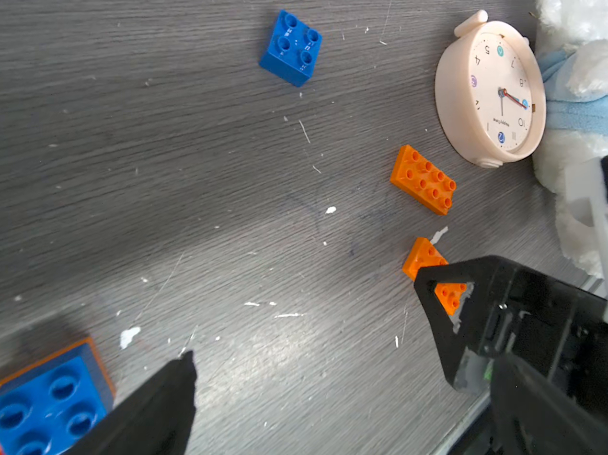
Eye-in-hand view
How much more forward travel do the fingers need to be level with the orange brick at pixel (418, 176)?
approximately 18.7 cm
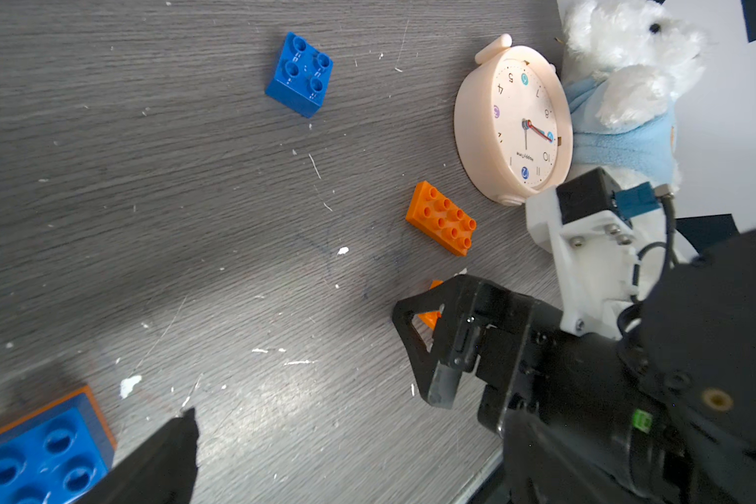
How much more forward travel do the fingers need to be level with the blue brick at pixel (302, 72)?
approximately 16.1 cm
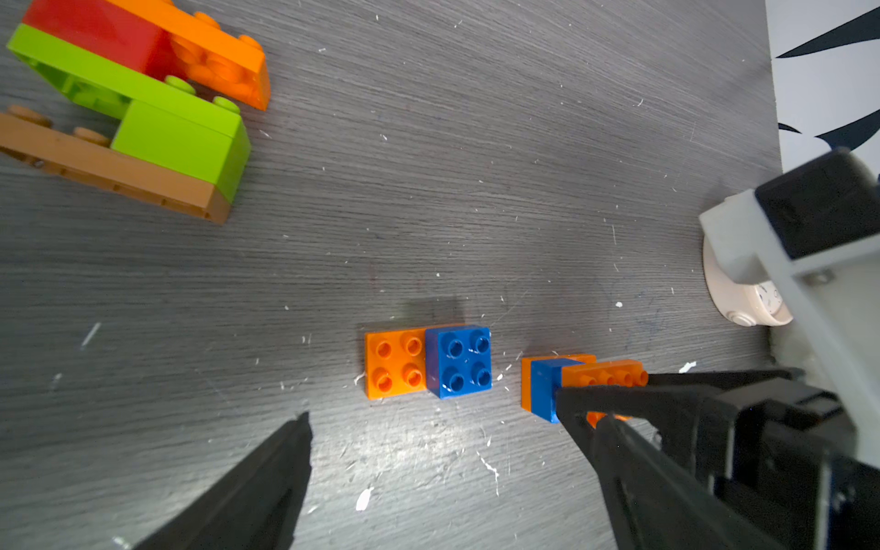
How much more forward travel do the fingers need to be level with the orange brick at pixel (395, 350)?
approximately 6.6 cm
